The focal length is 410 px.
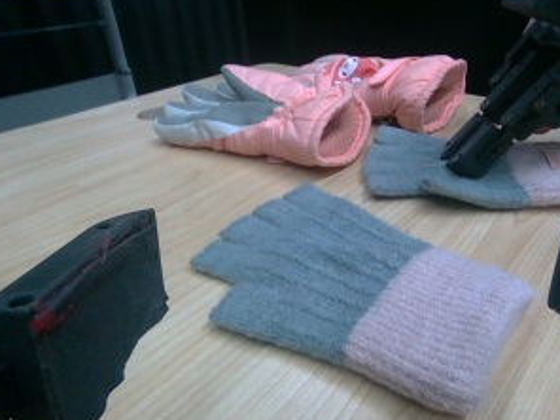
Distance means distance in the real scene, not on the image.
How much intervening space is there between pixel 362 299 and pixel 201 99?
300 millimetres

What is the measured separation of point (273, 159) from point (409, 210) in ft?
0.40

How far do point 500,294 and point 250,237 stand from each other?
0.424 ft

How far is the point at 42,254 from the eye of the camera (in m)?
0.25

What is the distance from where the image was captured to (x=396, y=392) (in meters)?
0.15

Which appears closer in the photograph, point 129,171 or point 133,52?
point 129,171

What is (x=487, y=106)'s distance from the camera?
0.881ft

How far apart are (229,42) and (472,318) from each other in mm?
1678

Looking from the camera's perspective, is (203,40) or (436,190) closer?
(436,190)

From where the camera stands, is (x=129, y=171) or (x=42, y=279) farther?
(x=129, y=171)

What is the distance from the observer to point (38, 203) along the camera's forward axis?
308 mm

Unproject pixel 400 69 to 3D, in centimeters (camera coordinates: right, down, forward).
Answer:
(11.0, -12.9, 36.6)

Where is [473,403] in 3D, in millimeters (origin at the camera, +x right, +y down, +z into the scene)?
(64, 64, 128)

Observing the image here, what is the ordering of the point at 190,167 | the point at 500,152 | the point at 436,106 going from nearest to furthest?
the point at 500,152 → the point at 190,167 → the point at 436,106

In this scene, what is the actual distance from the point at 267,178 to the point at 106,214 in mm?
114

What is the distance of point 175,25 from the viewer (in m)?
1.57

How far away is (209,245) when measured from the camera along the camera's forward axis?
23.3cm

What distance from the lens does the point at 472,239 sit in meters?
0.23

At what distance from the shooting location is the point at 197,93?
0.42m

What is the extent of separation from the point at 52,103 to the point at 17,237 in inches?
54.33

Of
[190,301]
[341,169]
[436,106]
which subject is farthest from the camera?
[436,106]

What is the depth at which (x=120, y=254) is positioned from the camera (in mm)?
82

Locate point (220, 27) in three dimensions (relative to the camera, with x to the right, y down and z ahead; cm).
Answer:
(-22.7, -70.8, 161.4)
